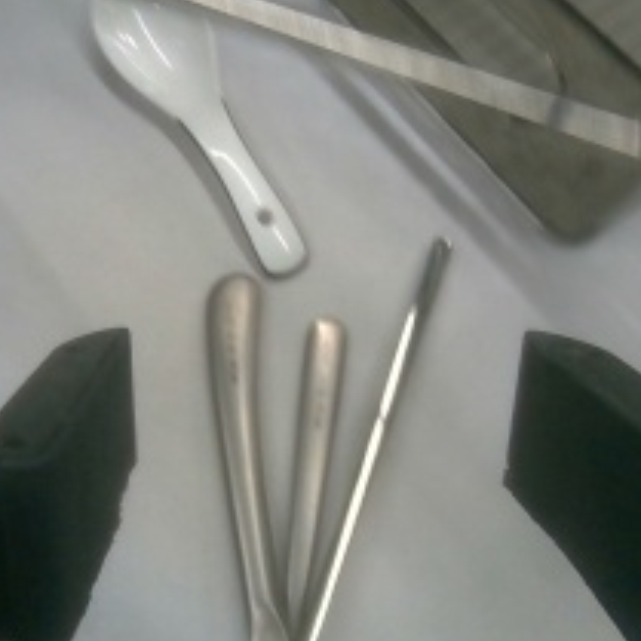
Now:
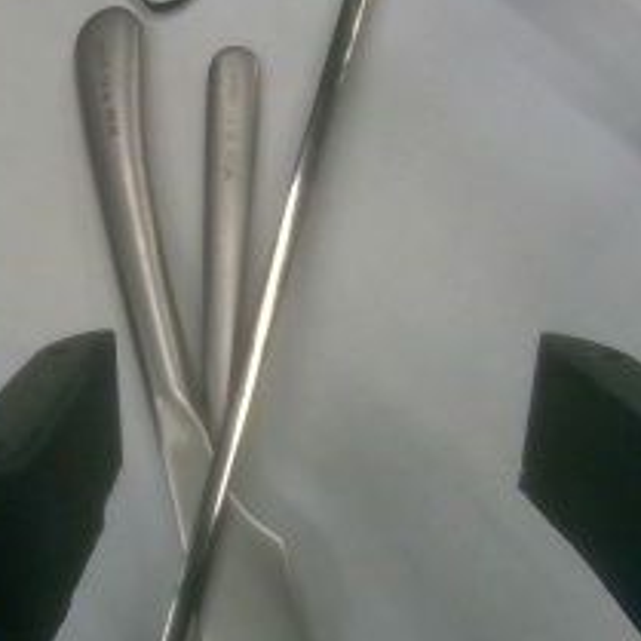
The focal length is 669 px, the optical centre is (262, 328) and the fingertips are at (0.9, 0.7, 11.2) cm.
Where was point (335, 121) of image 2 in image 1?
[402, 388]
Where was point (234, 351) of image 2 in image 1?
[311, 569]
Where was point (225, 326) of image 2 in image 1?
[305, 548]
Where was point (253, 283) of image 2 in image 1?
[329, 515]
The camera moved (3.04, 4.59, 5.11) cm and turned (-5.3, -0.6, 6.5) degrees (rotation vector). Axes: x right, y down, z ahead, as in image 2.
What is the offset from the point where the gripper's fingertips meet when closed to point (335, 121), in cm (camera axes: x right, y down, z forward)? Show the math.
In image 1: (402, 388)
Lens distortion: small
With the camera's turn undone = (402, 388) rotated by (5.3, 0.6, -6.5) degrees = (411, 310)
Parallax in y = 310 - 121 = 189 px
Pixels from centre = 310 - 328 = -18 px
Depth = (focal length * move down - pixels from centre * move ahead) / parallax = (669 * 4.59 - (-18) * 5.11) / 189 = (3070.71 - (-91.98)) / 189 = 3162.69 / 189 = 16.7 cm
Right of the camera = (x - centre x) * depth / focal length = (335 - 262) * 16.7 / 669 = 1.8 cm
Down from the camera = (y - centre y) * depth / focal length = (121 - 328) * 16.7 / 669 = -5.2 cm
From the fingertips = (right, down, depth) - fingertips = (1.8, -5.2, 16.7) - (0.9, 0.7, 11.2) = (0.9, -5.9, 5.5) cm
Between the fingers? no
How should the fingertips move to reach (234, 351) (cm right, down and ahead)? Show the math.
In image 1: (311, 569)
Lens distortion: small
With the camera's turn undone = (311, 569) rotated by (5.3, 0.6, -6.5) degrees = (339, 494)
Parallax in y = 494 - 351 = 143 px
Pixels from centre = 494 - 328 = 166 px
Depth = (focal length * move down - pixels from centre * move ahead) / parallax = (669 * 4.59 - 166 * 5.11) / 143 = (3070.71 - 848.26) / 143 = 2222.45 / 143 = 15.5 cm
Right of the camera = (x - centre x) * depth / focal length = (234 - 262) * 15.5 / 669 = -0.6 cm
Down from the camera = (y - centre y) * depth / focal length = (351 - 328) * 15.5 / 669 = 0.5 cm
From the fingertips = (right, down, depth) - fingertips = (-0.6, 0.5, 15.5) - (0.9, 0.7, 11.2) = (-1.5, -0.2, 4.3) cm
Between the fingers? no
